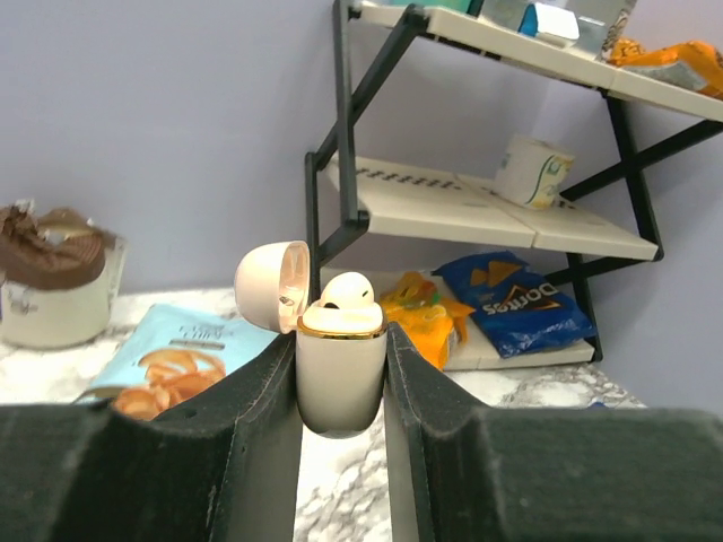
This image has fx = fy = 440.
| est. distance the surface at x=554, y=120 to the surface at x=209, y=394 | 0.925 m |
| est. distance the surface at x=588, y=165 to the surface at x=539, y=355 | 0.365 m |
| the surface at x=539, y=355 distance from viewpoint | 0.703 m |
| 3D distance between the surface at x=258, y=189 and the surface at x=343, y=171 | 0.206 m |
